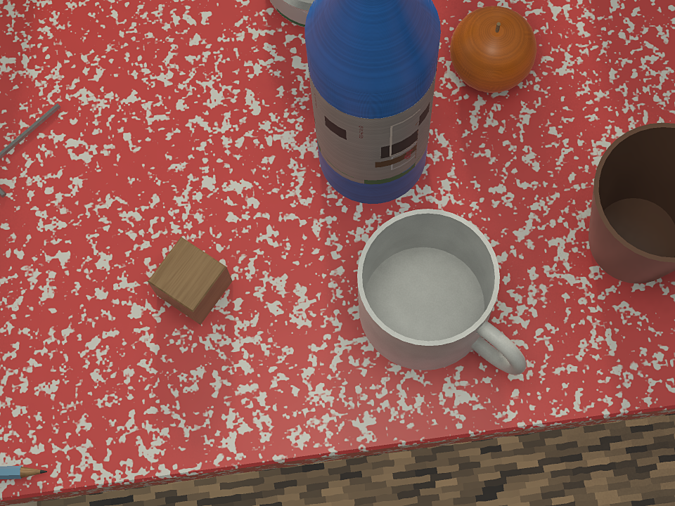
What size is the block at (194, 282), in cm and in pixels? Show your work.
Real size ≈ 4.7 cm
Opposite edges: (163, 260), (218, 300)
Size in pixels = sqrt((218 - 163)^2 + (300 - 260)^2) = 68 px
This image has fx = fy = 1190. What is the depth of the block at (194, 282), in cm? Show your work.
Depth = focal length * real size / size in pixels = 1190 * 4.7 / 68 = 82.2 cm
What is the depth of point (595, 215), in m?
0.74
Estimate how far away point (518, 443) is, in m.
1.51
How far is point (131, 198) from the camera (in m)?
0.84
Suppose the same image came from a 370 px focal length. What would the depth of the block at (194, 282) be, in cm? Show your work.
Depth = focal length * real size / size in pixels = 370 * 4.7 / 68 = 25.6 cm
